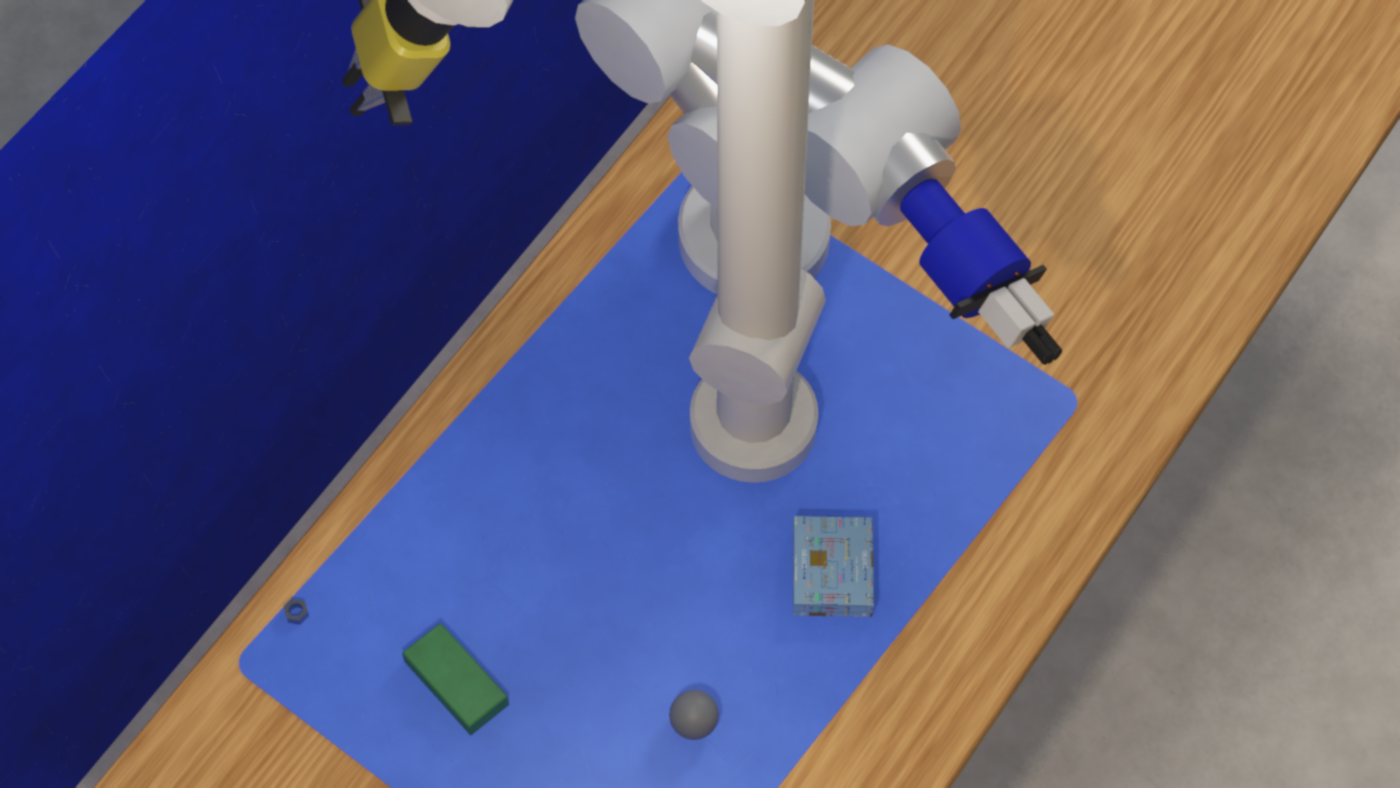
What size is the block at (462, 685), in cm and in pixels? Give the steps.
Real size ≈ 9.6 cm
Endpoints: (420, 639), (491, 718)
Size in the image = √((491 - 420)² + (718 - 639)²) = 106 px
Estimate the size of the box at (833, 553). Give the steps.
Real size ≈ 9.0 cm
Endpoints: (833, 517), (833, 615)
Size in the image = 615 - 517 = 98 px
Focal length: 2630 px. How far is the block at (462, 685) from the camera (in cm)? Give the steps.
Depth = focal length × real size / size in the image = 2630 × 9.6 / 106 = 238.2 cm
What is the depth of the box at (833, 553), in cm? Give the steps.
Depth = focal length × real size / size in the image = 2630 × 9.0 / 98 = 241.5 cm
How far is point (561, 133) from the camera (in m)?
3.173
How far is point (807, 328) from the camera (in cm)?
223.5
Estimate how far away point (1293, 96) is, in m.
2.589
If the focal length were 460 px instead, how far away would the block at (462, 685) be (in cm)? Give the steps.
Depth = focal length × real size / size in the image = 460 × 9.6 / 106 = 41.7 cm
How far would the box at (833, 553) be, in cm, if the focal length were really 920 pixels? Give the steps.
Depth = focal length × real size / size in the image = 920 × 9.0 / 98 = 84.5 cm
